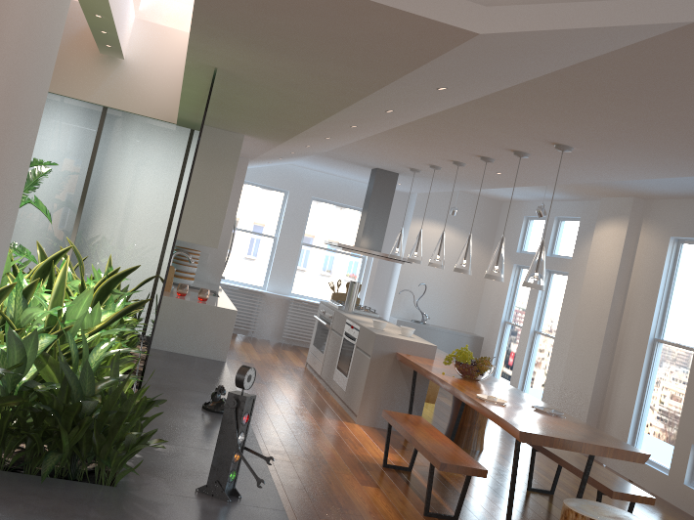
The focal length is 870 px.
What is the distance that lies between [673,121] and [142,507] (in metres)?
3.09

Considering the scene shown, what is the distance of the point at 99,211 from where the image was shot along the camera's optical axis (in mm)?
7775

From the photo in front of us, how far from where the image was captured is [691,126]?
4.34 m

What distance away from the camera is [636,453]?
5244mm

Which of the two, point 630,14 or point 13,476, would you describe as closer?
point 630,14

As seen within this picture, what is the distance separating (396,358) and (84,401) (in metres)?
4.69

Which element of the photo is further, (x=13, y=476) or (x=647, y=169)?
(x=647, y=169)

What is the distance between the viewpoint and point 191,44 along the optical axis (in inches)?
155

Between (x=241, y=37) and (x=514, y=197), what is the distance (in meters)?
8.54

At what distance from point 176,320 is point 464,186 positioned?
3.99m

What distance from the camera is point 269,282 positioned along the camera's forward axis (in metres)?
12.6

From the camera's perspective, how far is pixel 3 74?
3469mm

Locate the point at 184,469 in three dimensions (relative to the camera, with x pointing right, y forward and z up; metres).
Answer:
(-0.74, 4.07, -0.96)

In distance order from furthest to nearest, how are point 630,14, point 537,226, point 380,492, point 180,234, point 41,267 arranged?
point 537,226 > point 180,234 > point 41,267 > point 380,492 > point 630,14

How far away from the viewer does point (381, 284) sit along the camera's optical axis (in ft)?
42.1

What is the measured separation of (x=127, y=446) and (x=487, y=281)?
31.0 feet

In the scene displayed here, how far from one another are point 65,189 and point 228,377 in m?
2.40

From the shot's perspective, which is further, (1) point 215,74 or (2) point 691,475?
(2) point 691,475

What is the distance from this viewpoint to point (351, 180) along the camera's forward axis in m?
12.7

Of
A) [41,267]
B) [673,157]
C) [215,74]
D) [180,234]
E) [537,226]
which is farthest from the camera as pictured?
[537,226]

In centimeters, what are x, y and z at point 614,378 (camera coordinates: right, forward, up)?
(271, 871, -120)

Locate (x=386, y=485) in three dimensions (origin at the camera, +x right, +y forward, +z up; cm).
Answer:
(28, 602, -154)

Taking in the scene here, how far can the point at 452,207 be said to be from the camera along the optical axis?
11743 mm
